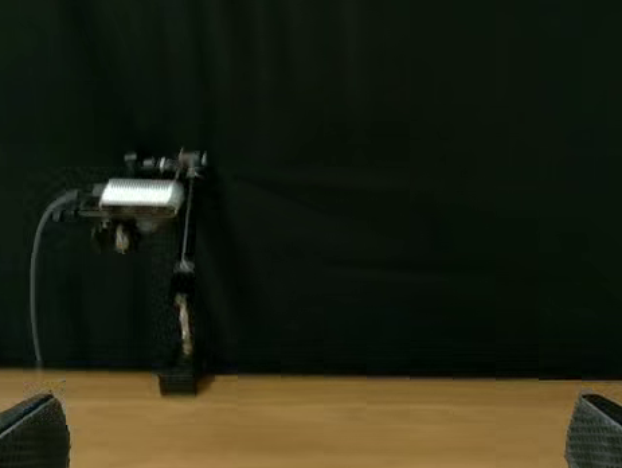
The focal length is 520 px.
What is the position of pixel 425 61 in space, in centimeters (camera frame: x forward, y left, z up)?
(66.1, -14.5, 22.0)

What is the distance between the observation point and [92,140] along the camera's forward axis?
0.729 meters

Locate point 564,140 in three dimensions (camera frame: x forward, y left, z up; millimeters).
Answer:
(671, -329, 121)

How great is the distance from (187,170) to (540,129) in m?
0.476

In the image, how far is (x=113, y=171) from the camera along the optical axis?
742 mm

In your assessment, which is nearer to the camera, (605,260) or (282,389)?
(282,389)

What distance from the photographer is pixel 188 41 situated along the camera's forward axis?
684 millimetres

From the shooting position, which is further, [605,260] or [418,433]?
[605,260]

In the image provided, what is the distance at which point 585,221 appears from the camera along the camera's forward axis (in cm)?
69.8

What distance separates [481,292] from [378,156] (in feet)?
0.806

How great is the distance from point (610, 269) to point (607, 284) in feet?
0.072

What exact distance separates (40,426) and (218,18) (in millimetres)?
666

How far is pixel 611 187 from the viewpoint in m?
0.681

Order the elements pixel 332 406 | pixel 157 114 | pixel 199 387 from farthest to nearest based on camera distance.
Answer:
pixel 157 114 > pixel 199 387 > pixel 332 406

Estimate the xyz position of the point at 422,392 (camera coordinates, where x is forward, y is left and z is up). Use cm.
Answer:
(64.1, -13.7, -19.5)

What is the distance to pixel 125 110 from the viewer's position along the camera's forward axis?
71.8 cm

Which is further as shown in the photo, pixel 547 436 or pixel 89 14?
pixel 89 14

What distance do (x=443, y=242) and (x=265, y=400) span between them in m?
0.321

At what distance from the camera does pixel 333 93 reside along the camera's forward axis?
0.686 m

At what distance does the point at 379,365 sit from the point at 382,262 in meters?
0.165

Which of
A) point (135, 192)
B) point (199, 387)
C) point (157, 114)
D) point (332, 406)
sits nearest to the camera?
point (135, 192)

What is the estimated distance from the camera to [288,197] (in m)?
0.736

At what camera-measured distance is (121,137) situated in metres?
0.729
